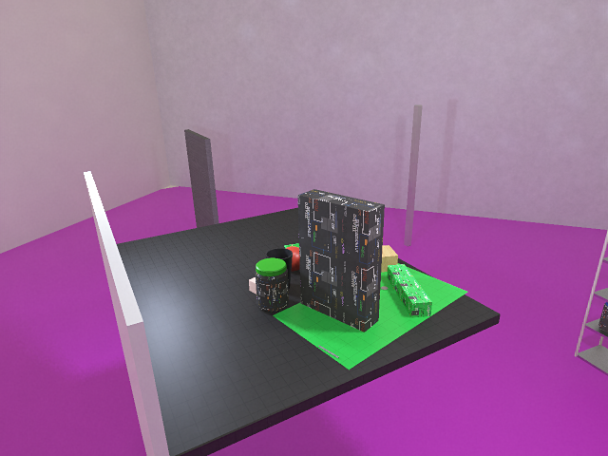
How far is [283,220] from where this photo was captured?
1.598 metres

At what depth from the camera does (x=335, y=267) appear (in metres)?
0.925

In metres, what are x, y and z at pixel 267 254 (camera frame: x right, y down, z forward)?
(-0.096, 0.069, 1.095)

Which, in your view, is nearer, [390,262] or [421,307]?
[421,307]

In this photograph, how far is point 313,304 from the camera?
1.010 m

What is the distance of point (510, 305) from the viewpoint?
8.399 ft

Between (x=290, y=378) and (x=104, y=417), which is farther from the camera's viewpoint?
(x=104, y=417)

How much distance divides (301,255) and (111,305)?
2121mm

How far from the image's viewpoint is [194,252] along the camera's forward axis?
134.7 centimetres

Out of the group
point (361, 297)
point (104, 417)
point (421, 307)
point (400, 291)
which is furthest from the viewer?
point (104, 417)

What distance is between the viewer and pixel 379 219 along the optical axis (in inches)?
33.81

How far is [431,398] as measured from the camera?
1.869 metres

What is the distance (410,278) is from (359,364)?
322 millimetres

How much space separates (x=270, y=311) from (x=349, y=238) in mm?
281

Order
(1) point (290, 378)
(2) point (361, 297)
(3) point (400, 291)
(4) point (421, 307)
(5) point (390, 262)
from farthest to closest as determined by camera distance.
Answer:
(5) point (390, 262) → (3) point (400, 291) → (4) point (421, 307) → (2) point (361, 297) → (1) point (290, 378)

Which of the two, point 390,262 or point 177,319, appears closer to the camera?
point 177,319

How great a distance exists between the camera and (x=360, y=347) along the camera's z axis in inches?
34.57

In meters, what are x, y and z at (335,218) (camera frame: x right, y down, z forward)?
(0.068, -0.019, 0.883)

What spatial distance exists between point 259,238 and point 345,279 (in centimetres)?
58.1

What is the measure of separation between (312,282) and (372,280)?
6.32 inches

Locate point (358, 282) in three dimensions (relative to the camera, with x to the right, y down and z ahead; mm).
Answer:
(117, 117, 893)

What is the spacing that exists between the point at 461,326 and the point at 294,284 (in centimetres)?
43.5

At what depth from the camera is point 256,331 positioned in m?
0.941
